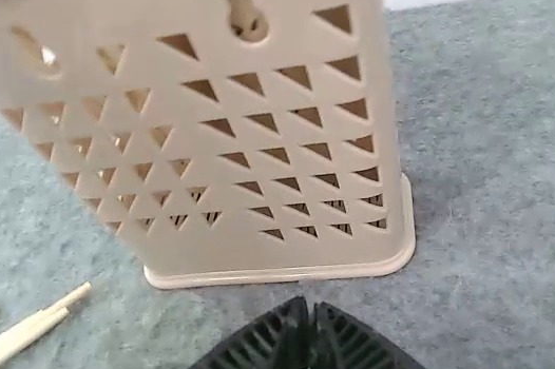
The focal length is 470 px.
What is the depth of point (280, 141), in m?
0.17
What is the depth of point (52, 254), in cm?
27.6
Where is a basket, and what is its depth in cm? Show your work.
Pixel: (260, 128)
Endpoints: (18, 129), (396, 129)
Size in pixels = 396 - 18 = 378 px
Physical size ≈ 13.5 cm
Depth = focal length · physical size / size in pixels = 470 · 13.5 / 378 = 16.8 cm
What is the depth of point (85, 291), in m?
0.25
